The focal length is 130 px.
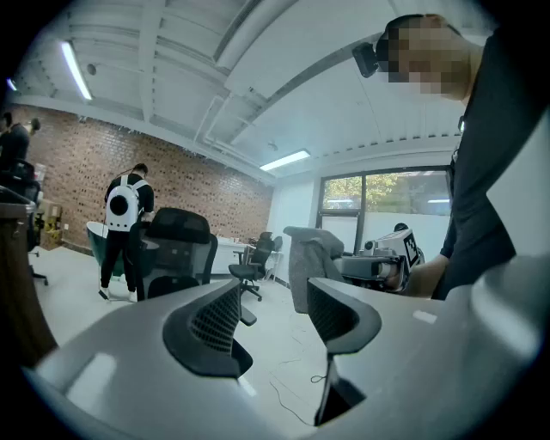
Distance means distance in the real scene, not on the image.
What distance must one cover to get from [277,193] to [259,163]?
102.2cm

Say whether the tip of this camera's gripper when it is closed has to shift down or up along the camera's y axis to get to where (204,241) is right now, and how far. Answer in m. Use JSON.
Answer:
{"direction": "down", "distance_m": 0.074}

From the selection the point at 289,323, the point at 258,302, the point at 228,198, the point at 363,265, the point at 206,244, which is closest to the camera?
the point at 363,265

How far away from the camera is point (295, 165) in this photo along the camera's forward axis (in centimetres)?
323.1

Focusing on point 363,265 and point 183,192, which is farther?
point 183,192

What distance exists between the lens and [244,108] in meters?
1.644

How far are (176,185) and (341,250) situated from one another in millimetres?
2965

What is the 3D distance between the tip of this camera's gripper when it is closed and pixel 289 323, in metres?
1.955

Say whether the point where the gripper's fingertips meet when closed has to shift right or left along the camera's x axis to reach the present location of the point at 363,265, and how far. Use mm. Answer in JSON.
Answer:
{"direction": "right", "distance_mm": 123}

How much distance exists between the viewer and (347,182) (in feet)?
8.492

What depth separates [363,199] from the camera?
2272mm

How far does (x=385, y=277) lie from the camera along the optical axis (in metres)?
0.163

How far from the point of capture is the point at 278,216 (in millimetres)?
3441

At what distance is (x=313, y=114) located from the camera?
1.580 meters

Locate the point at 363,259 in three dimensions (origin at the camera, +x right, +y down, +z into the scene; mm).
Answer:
(132, 59, 168)

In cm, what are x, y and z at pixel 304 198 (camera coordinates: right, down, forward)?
(69.7, -50.6, 296.6)

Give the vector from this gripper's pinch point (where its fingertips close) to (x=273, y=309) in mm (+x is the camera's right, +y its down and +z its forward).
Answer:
(-26, 1366, 1687)

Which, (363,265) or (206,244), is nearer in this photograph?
(363,265)

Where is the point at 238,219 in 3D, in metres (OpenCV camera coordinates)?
(-0.903, -0.002, 3.148)

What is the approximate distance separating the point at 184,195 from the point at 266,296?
2.564 m

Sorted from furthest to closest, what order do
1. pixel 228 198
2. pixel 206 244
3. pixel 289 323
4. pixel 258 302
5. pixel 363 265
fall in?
pixel 228 198 → pixel 258 302 → pixel 289 323 → pixel 206 244 → pixel 363 265

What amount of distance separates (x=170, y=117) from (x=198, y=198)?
1.805 metres

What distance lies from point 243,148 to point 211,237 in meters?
2.624

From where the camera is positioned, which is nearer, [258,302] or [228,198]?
[258,302]

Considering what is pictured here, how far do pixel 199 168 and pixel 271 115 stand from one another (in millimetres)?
1819

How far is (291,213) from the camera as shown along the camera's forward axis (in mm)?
3156

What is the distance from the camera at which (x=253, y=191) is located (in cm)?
341.6
